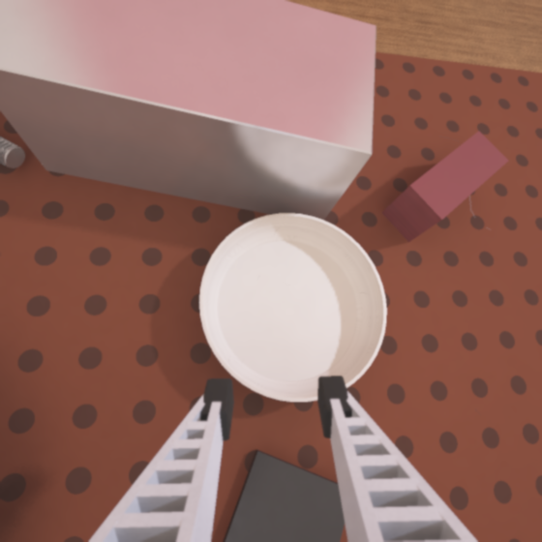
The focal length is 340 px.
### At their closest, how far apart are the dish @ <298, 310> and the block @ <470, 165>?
5.5 centimeters

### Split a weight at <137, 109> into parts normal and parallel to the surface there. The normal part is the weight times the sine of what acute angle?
0 deg

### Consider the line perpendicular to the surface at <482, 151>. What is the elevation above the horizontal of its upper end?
90 deg

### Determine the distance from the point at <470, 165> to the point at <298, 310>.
16.9 centimeters

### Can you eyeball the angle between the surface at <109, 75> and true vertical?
90 deg

